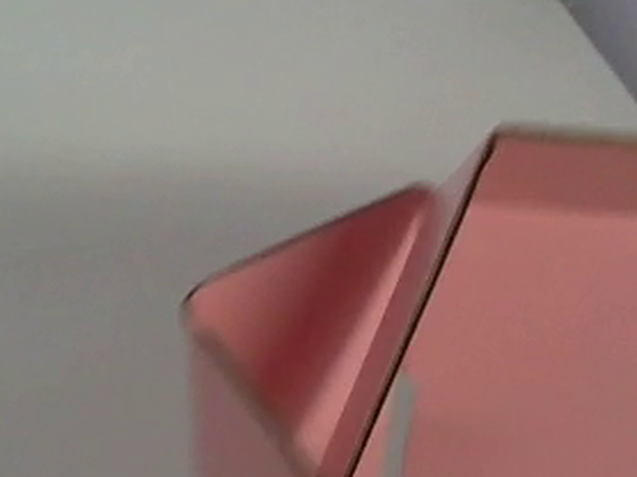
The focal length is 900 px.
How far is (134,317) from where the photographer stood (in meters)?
0.337

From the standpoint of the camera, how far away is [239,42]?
488 mm

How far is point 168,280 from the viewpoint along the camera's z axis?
35.7 centimetres

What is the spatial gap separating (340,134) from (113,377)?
0.215 meters

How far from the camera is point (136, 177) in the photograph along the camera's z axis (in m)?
0.385

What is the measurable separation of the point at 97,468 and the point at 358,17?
0.371 metres

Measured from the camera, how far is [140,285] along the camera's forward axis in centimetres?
34.8

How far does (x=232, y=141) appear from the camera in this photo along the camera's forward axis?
0.434 m

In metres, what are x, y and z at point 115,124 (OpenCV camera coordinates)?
(-0.087, -0.048, 0.400)

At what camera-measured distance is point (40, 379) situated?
30.0 centimetres

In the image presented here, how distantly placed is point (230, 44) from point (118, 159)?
0.124 meters

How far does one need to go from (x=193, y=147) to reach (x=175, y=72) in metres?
0.049

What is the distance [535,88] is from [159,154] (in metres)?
0.346

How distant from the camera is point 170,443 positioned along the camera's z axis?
309mm

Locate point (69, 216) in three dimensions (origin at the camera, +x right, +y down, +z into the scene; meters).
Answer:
(-0.095, -0.008, 0.352)

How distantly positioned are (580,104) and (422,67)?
6.44 inches

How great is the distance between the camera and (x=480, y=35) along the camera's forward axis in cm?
65.8

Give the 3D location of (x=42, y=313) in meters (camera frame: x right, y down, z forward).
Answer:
(-0.096, 0.026, 0.318)

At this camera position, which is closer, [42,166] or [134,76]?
[42,166]
